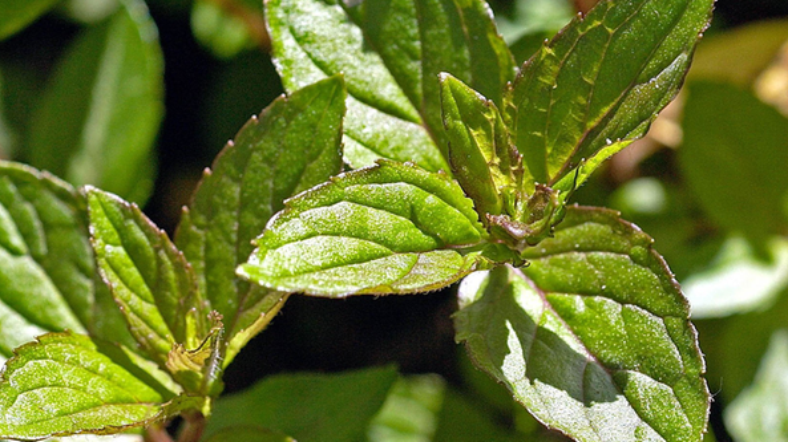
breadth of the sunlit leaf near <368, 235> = 1.5 cm
